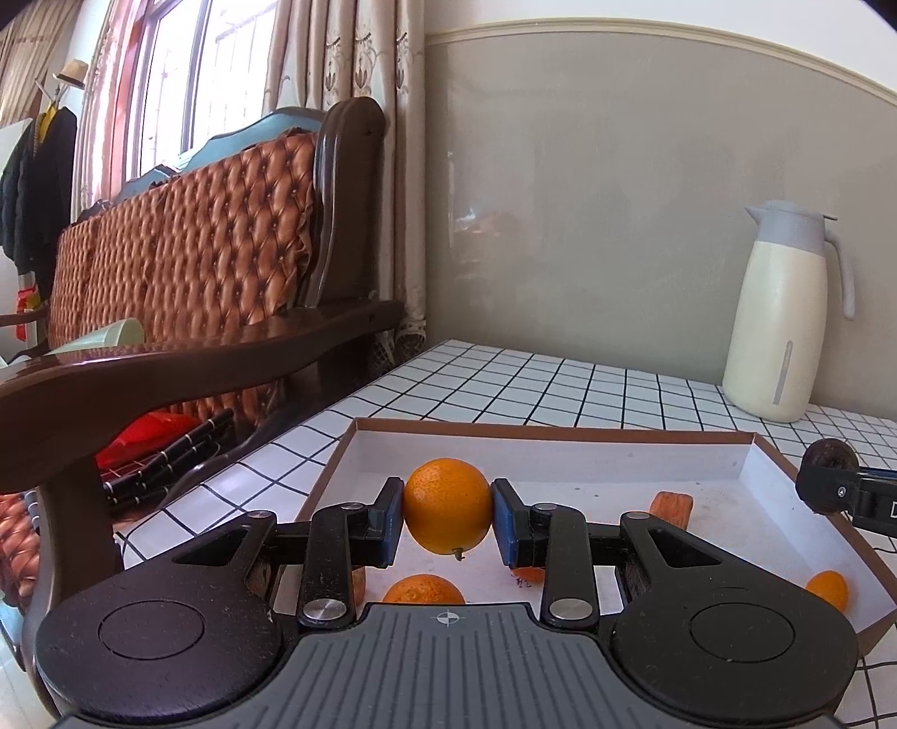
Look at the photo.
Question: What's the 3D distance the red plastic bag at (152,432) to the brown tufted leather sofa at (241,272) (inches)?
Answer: ~11.3 inches

